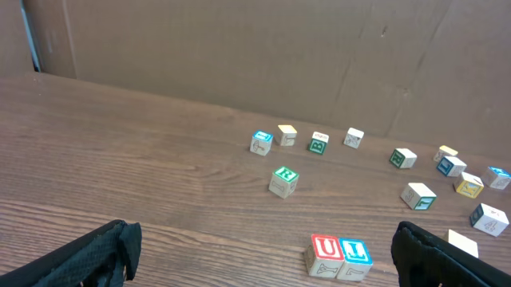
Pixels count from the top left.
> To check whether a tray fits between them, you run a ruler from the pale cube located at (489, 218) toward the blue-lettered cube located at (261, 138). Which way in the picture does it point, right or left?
Left.
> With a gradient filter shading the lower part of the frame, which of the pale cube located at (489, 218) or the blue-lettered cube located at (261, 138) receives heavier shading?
The pale cube.
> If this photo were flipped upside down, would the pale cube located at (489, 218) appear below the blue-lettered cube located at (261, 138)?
No.
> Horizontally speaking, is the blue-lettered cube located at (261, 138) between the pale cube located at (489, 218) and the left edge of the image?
Yes.
